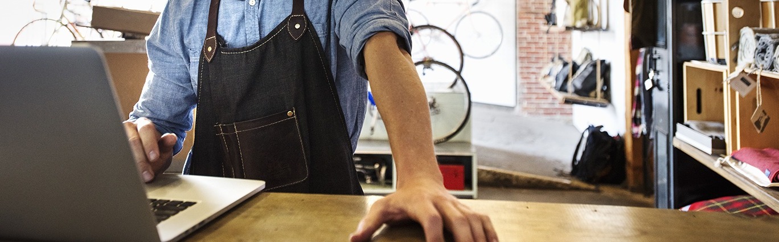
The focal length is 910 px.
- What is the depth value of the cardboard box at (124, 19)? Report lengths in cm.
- 440.5 centimetres
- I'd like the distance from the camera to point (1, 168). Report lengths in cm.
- 249.8 centimetres
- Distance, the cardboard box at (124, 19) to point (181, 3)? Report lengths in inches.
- 44.6 inches
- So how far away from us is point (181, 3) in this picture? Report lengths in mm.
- 3394 millimetres
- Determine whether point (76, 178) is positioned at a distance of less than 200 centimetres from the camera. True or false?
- false
